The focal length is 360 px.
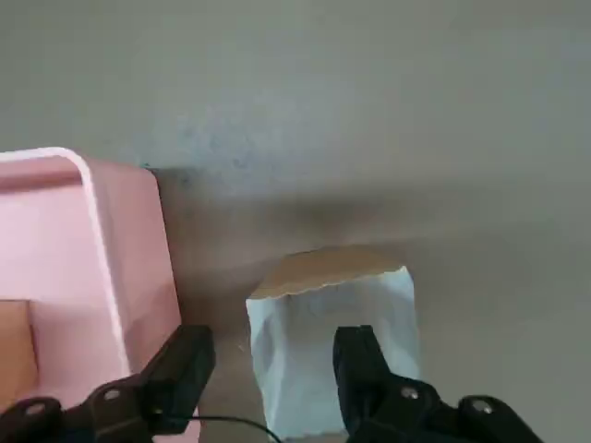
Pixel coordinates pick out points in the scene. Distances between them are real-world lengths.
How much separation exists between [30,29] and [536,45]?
349 millimetres

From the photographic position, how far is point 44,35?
242 millimetres

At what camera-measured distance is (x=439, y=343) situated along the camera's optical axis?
281mm

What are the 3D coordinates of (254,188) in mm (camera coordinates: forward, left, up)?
(261, 32, 27)

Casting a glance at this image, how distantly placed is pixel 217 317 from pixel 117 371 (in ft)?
0.303

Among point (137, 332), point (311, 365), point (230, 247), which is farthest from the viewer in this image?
point (230, 247)

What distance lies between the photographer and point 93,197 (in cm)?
16.2

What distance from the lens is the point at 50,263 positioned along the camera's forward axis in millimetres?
266

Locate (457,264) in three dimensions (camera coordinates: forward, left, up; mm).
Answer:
(272, -121, -30)

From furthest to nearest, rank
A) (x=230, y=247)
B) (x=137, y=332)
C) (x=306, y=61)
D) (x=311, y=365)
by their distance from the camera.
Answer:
(x=230, y=247) → (x=306, y=61) → (x=137, y=332) → (x=311, y=365)

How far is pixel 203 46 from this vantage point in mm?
245

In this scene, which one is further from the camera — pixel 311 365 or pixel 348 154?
pixel 348 154

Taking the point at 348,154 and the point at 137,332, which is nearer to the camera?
the point at 137,332

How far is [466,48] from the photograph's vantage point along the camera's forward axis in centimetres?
24.7

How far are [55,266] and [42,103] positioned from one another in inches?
4.64

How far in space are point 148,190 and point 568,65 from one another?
305 millimetres

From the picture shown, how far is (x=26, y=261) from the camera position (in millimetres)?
266

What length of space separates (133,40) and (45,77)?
0.067 metres

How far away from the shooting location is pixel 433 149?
258 mm

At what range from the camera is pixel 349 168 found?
0.259 meters

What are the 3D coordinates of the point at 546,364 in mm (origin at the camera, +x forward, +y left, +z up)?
(285, -200, -112)

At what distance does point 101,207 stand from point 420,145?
0.208 meters

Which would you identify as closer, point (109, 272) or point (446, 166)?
point (109, 272)
